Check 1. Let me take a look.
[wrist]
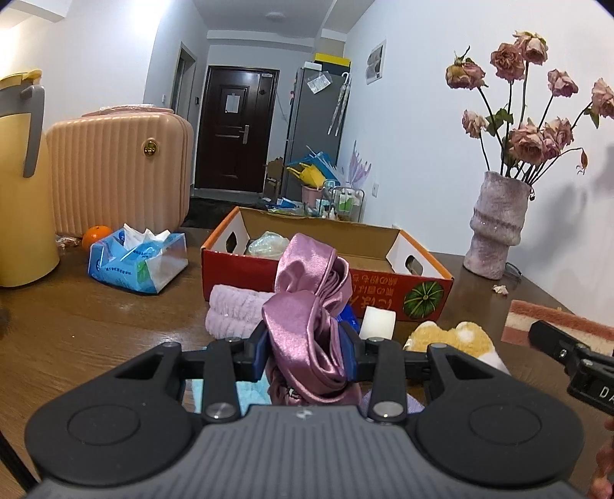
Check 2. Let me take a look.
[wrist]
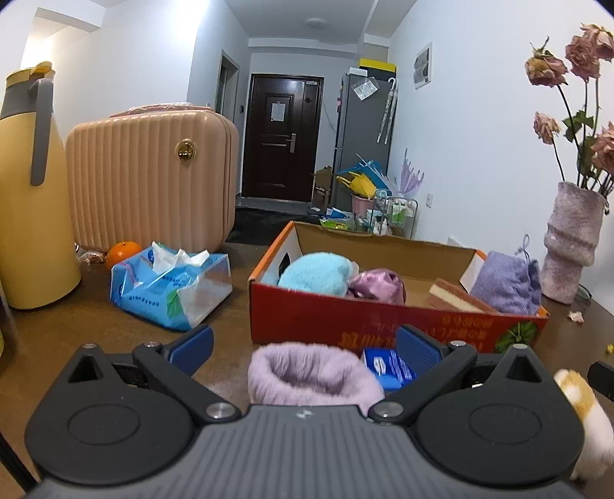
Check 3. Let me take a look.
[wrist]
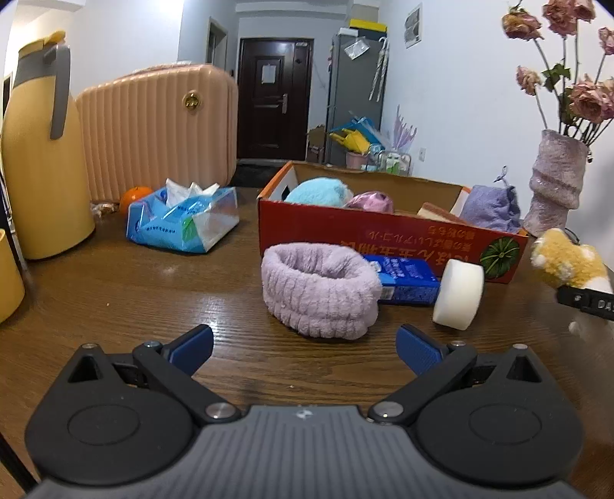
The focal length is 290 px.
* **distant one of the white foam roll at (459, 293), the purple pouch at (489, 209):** the purple pouch
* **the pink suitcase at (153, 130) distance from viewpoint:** 379 mm
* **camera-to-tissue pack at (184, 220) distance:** 315 mm
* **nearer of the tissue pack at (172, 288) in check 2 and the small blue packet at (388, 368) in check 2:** the small blue packet
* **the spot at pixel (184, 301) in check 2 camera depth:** 275 mm
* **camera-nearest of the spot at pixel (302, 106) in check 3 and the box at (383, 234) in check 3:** the box at (383, 234) in check 3
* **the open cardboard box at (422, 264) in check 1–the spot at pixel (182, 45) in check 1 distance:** 3673 mm
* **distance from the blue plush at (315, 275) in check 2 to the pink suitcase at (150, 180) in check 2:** 281 mm
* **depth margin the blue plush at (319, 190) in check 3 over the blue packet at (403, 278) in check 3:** 60 mm
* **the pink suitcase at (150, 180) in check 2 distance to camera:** 365 mm
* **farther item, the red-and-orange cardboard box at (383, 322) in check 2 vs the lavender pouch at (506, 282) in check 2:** the lavender pouch
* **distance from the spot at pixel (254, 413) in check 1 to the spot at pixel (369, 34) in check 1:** 2979 mm
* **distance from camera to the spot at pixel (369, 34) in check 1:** 2056 mm
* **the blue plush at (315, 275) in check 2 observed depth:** 284 mm
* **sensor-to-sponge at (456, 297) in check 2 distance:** 295 mm
